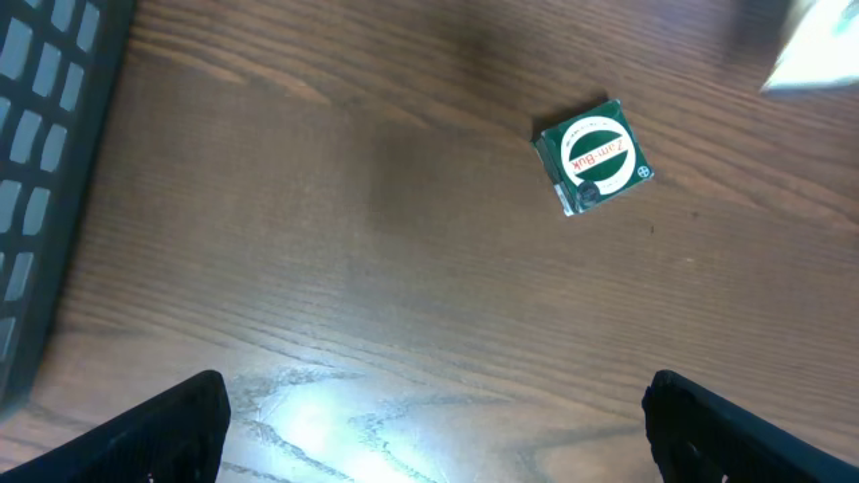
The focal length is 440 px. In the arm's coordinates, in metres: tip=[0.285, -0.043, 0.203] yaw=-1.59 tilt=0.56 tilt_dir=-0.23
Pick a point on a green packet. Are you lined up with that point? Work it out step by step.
Green packet: at (588, 149)
Spot straight below the gripper: (391, 317)
Gap right in the picture ≈ 0.134 m
Gap up in the picture ≈ 0.120 m
Picture right, in the arm's axes = (cos(yaw), sin(yaw)) = (cos(-1.59), sin(-1.59)) = (-0.019, -1.000)
Picture up, in the arm's axes = (-sin(yaw), cos(yaw)) = (1.000, -0.019)
Move = gap right × picture right + gap up × picture up = 0.134 × (-0.019, -1.000) + 0.120 × (1.000, -0.019) = (0.117, -0.136) m
New position = tip + move = (0.285, -0.043) + (0.117, -0.136) = (0.402, -0.179) m
Distance to move = √(0.117² + (-0.136)²) = 0.179 m
Lined up (within 0.02 m)? 0.179 ≥ 0.02, so no
